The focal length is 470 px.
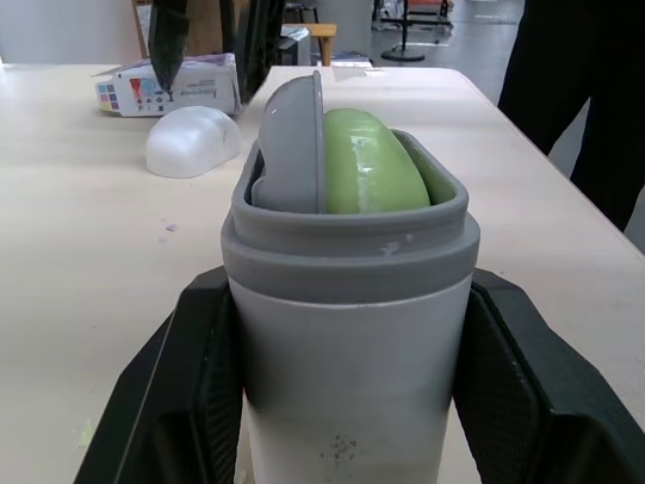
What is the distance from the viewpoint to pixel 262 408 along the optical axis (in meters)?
0.081

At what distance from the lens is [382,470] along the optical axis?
0.081m

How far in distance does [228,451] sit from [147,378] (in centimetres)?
2.0

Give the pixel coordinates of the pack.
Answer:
[179, 86]

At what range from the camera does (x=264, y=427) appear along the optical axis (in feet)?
0.274

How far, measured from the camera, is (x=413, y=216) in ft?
0.214

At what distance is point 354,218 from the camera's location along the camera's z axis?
6.4 cm

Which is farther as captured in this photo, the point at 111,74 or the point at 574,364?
the point at 111,74

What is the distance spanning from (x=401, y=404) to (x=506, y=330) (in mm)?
20

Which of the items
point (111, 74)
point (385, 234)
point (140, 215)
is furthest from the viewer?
point (111, 74)

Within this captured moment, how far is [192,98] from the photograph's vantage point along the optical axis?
371 millimetres

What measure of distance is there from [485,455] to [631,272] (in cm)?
17.9

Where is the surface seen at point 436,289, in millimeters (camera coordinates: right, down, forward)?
(17, 7, 69)

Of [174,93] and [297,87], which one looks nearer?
[297,87]

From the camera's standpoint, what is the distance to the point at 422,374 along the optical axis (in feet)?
0.246

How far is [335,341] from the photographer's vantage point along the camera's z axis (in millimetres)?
68

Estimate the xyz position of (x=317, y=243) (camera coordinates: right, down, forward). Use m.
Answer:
(-0.001, 0.000, 0.066)

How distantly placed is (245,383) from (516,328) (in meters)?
0.047
